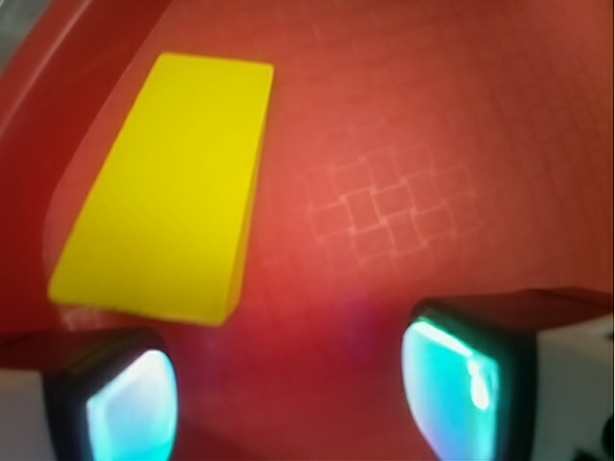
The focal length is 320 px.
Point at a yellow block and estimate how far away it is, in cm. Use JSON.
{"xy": [157, 244], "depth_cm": 8.2}
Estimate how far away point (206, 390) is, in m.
0.09
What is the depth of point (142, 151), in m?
0.09
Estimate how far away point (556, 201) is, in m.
0.09
